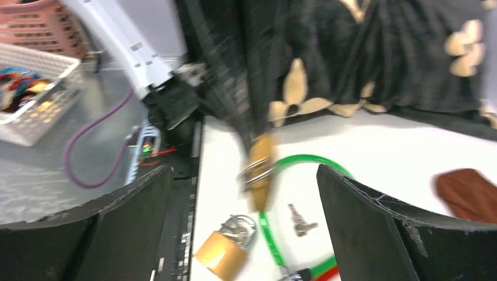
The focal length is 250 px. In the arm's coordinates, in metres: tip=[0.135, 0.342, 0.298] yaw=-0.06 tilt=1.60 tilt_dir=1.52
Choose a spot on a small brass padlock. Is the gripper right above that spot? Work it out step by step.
Small brass padlock: at (221, 254)
Going straight down, the gripper lands at: (244, 169)
Offset right in the image ≈ -0.031 m
Offset up in the image ≈ 0.032 m, after correcting for the viewing angle (in raw pixels, the point is below the landing spot)
Image right, in the arm's axes = (cos(yaw), sin(yaw)) = (cos(-0.06), sin(-0.06)) = (0.998, -0.060)
Image up, in the arm's axes = (-sin(yaw), cos(yaw)) = (0.060, 0.998)
Move = offset right · image right + offset up · image up = -0.031 · (0.998, -0.060) + 0.032 · (0.060, 0.998) = (-0.029, 0.034) m
Goal = tip + move = (0.135, 0.342) + (-0.029, 0.034) = (0.106, 0.376) m
Length of the move = √((-0.029)² + 0.034²) = 0.045 m
Lined up (within 0.02 m)? 0.045 ≥ 0.02, so no
